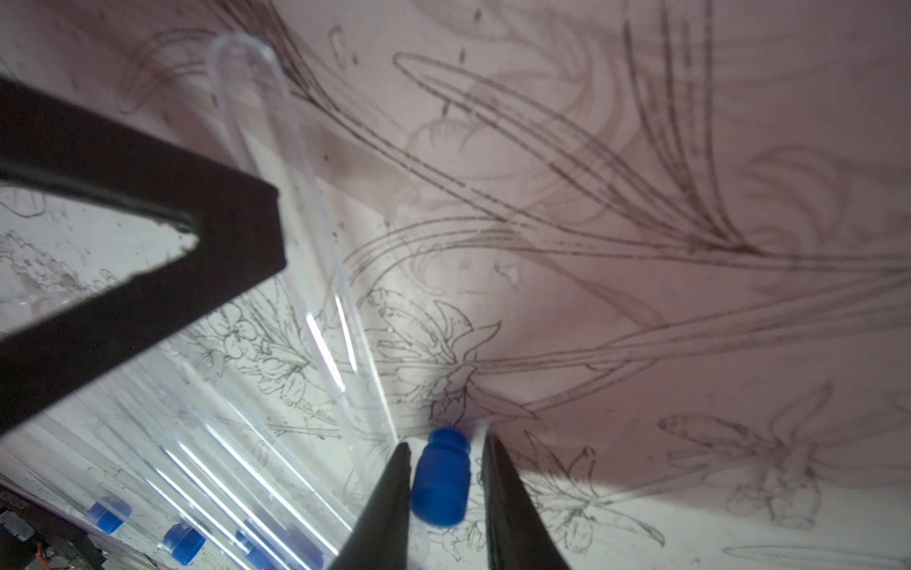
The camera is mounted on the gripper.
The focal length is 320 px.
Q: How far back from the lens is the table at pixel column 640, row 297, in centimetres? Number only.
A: 6.4
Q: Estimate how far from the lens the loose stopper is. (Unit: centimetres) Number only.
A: 8.0
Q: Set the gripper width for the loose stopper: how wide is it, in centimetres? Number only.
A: 1.4
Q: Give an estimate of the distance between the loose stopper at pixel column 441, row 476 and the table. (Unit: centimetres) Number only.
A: 6.1
